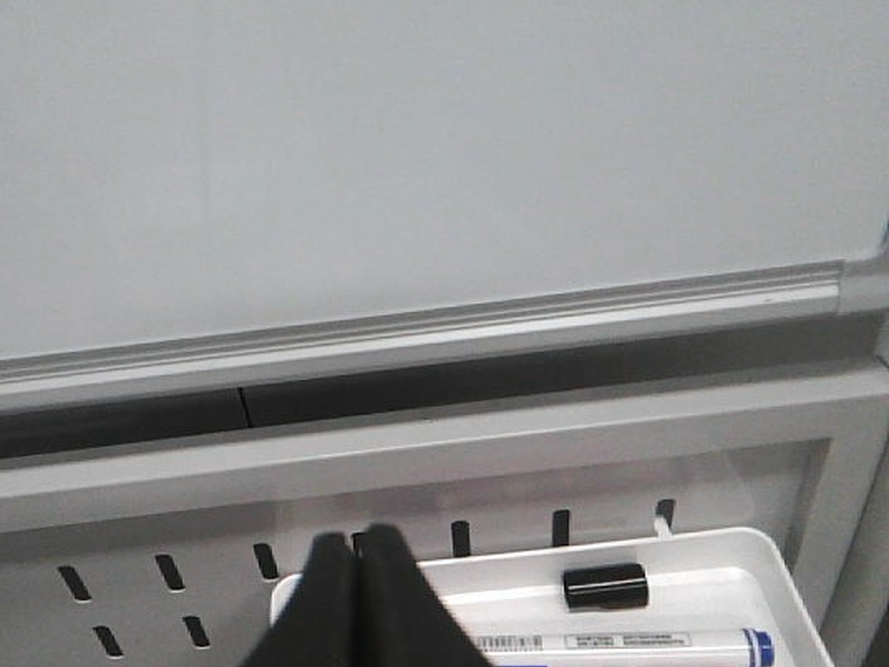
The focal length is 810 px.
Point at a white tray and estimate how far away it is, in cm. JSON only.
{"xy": [806, 654], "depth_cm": 28.5}
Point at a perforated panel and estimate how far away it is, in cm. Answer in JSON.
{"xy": [29, 619], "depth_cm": 35.4}
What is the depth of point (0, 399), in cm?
26.4
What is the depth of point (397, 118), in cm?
21.5
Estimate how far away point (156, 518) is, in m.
0.319
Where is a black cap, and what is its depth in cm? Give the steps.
Location: (606, 588)
Opposite edges: (565, 593), (647, 584)
Span in the image = sqrt((647 - 565)**2 + (593 - 584)**2) = 82 px
Physical span ~ 3.2 cm
Distance = focal length * physical span / span in the image = 810 * 3.2 / 82 = 31.6 cm
